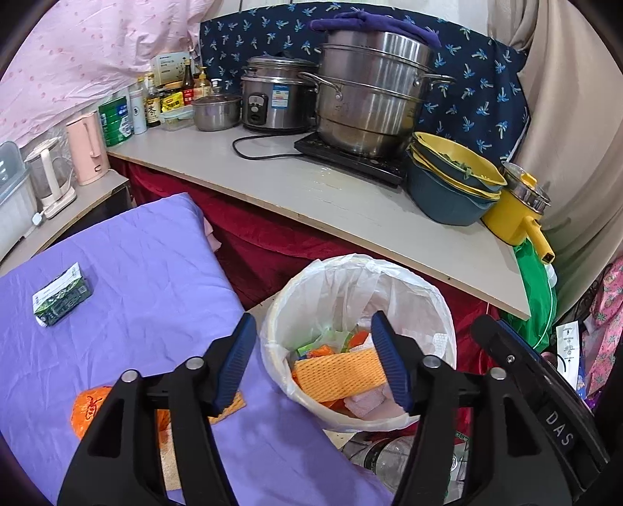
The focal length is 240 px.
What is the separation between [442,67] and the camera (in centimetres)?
53.5

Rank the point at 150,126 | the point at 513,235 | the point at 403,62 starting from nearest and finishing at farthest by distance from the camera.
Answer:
the point at 403,62 < the point at 513,235 < the point at 150,126

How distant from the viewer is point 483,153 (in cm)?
56.2

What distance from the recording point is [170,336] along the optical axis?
25.5 cm

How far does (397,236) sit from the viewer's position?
0.40 metres

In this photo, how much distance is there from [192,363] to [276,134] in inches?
29.60

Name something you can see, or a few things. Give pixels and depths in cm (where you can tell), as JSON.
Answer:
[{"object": "orange foam net", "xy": [337, 374]}, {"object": "countertop", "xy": [343, 195], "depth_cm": 47.4}, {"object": "steel steamer pot", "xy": [370, 101], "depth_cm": 42.6}, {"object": "orange wrapper", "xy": [92, 409]}, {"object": "purple cloth", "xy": [136, 273], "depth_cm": 31.0}, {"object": "yellow pot", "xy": [518, 218]}]

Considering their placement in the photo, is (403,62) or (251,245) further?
(251,245)

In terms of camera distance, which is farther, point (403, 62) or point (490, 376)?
point (403, 62)

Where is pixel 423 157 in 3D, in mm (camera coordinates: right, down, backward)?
(223, -191, -419)

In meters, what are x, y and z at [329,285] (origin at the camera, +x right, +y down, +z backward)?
(0.027, 0.052, -0.379)

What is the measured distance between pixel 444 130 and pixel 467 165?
27.1 cm

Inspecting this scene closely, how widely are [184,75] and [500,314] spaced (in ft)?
4.88

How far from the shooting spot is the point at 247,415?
21.1 cm

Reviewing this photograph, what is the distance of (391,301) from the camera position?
1.217 ft

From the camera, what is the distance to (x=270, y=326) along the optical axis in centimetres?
26.8

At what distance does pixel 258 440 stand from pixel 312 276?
0.23 m

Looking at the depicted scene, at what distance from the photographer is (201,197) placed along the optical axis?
0.57m
